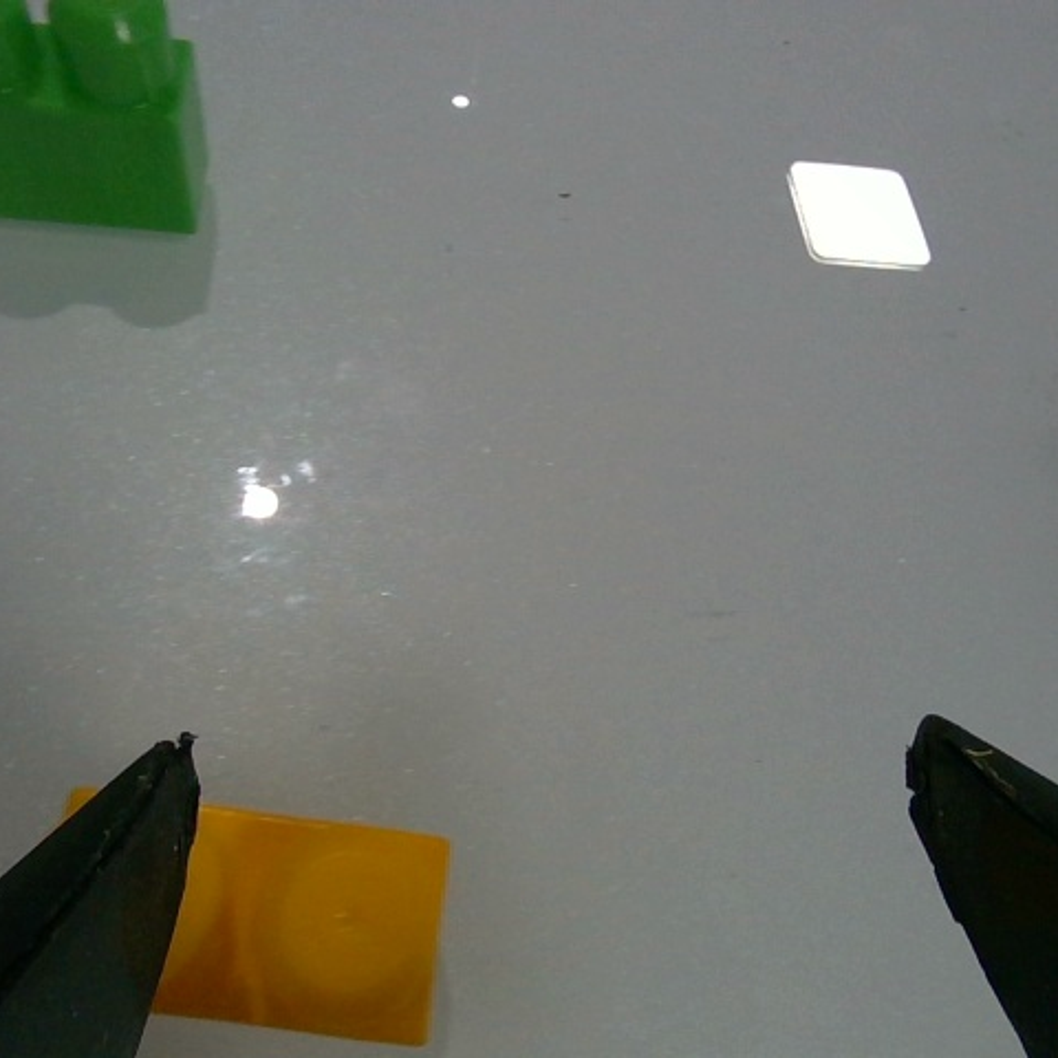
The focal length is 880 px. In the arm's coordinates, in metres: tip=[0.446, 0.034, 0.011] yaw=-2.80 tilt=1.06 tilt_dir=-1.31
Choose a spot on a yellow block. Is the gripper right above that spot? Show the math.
Yellow block: at (307, 926)
Spot straight below the gripper: (416, 871)
Offset right in the image ≈ -0.022 m
Offset up in the image ≈ -0.018 m
Image right, in the arm's axes = (cos(yaw), sin(yaw)) = (cos(-2.80), sin(-2.80)) = (-0.942, -0.335)
Image up, in the arm's axes = (-sin(yaw), cos(yaw)) = (0.335, -0.942)
Move = offset right · image right + offset up · image up = -0.022 · (-0.942, -0.335) + (-0.018) · (0.335, -0.942) = (0.015, 0.024) m
Target = tip + move = (0.446, 0.034) + (0.015, 0.024) = (0.461, 0.058) m
Distance to move = √(0.015² + 0.024²) = 0.028 m
Lined up (within 0.02 m)? 0.028 ≥ 0.02, so no
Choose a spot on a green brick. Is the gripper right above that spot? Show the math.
Green brick: at (65, 122)
Spot straight below the gripper: (416, 871)
Offset right in the image ≈ -0.096 m
Offset up in the image ≈ 0.160 m
Image right, in the arm's axes = (cos(yaw), sin(yaw)) = (cos(-2.80), sin(-2.80)) = (-0.942, -0.335)
Image up, in the arm's axes = (-sin(yaw), cos(yaw)) = (0.335, -0.942)
Move = offset right · image right + offset up · image up = -0.096 · (-0.942, -0.335) + 0.160 · (0.335, -0.942) = (0.144, -0.119) m
Target = tip + move = (0.446, 0.034) + (0.144, -0.119) = (0.590, -0.085) m
Distance to move = √(0.144² + (-0.119)²) = 0.187 m
Lined up (within 0.02 m)? 0.187 ≥ 0.02, so no
